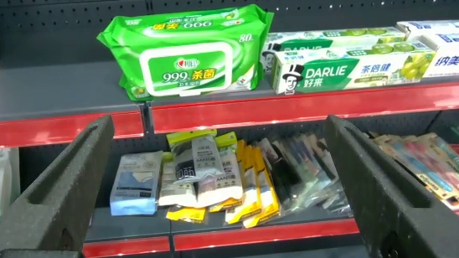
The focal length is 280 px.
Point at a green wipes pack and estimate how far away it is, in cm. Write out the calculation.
Position in the image: (186, 54)
Edge pixels: (117, 59), (260, 47)
Apparent span = √((260 − 117)² + (59 − 47)²) = 144 px
True span ≈ 17.9 cm
Depth = focal length × true span ÷ apparent span = 280 × 17.9 ÷ 144 = 34.8 cm
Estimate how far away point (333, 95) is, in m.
0.408
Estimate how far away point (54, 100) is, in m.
0.406
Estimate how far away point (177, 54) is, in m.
0.334
